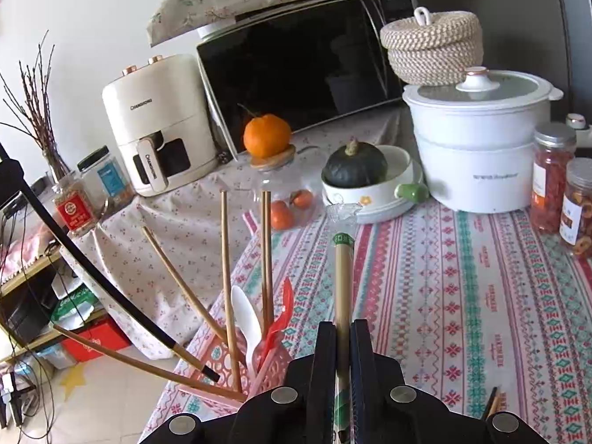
Prompt: Judging by the image, how wide do you think the squash @ (357, 164) is, in inches? A rough figure will do.
Response: 4 inches

Prompt: Is the wooden chopstick @ (232, 345) nearer the camera than the microwave, or is it the reverse?
Response: the wooden chopstick

Prompt: How far is the squash @ (357, 164) from where the picture was taken, in inches? A rough figure will do.
Response: 20 inches

